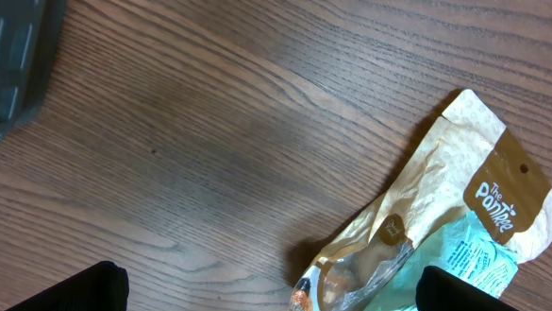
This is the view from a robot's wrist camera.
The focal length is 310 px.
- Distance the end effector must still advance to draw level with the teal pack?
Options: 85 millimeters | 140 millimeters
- 85 millimeters
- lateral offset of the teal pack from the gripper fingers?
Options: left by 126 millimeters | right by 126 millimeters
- right by 126 millimeters
